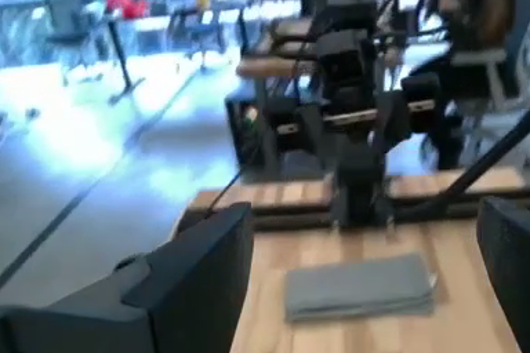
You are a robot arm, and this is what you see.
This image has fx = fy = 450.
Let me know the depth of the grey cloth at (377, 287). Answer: The camera is 72.7 centimeters from the grey cloth at (377, 287).
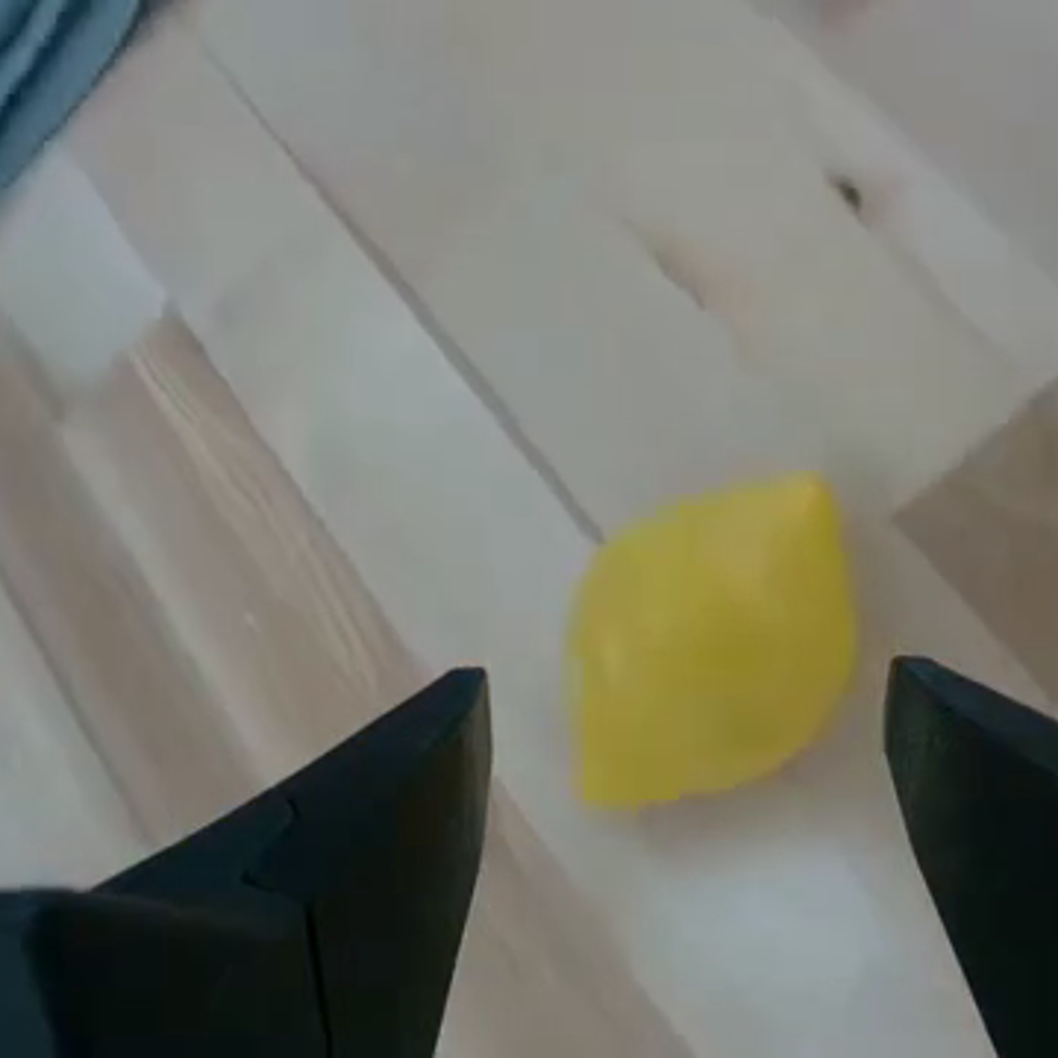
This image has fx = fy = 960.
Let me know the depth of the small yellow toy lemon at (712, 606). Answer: The camera is 13.8 centimeters from the small yellow toy lemon at (712, 606).
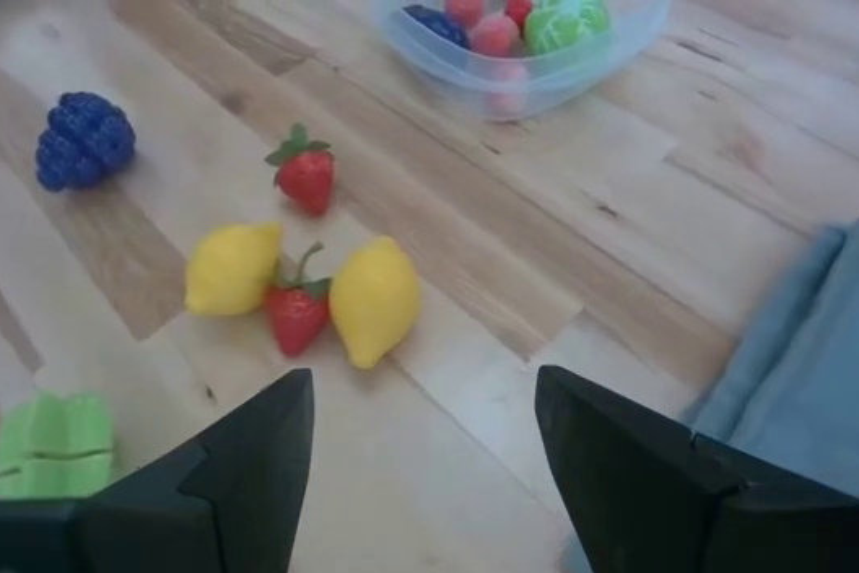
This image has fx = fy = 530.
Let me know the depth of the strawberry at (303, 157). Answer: The camera is 29.4 centimeters from the strawberry at (303, 157).
